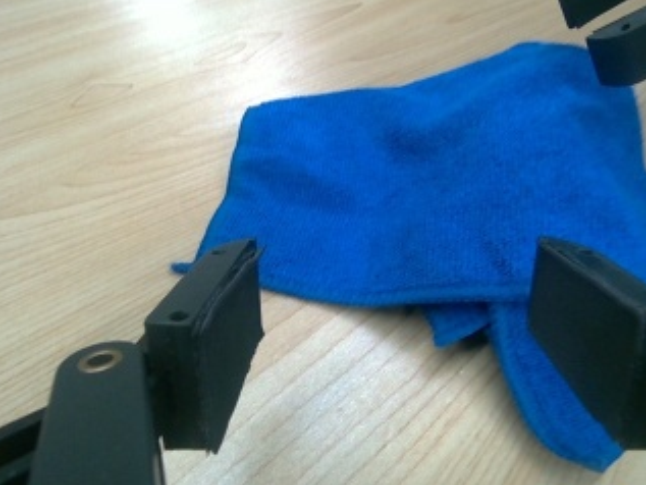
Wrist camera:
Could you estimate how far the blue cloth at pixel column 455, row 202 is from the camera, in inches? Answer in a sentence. The blue cloth at pixel column 455, row 202 sits about 6.7 inches away.
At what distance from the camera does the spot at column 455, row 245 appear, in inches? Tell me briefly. About 6.3 inches from the camera.
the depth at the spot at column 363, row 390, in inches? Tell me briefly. Roughly 5.8 inches from the viewpoint.
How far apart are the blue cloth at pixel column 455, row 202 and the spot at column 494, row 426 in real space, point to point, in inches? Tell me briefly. About 3.2 inches.
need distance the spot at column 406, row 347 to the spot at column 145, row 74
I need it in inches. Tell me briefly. About 8.1 inches apart.
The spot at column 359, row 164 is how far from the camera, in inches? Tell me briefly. 8.0 inches from the camera.
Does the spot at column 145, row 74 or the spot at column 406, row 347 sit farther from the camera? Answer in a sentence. The spot at column 145, row 74 is more distant.
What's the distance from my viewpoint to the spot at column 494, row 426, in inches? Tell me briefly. Maybe 5.6 inches.
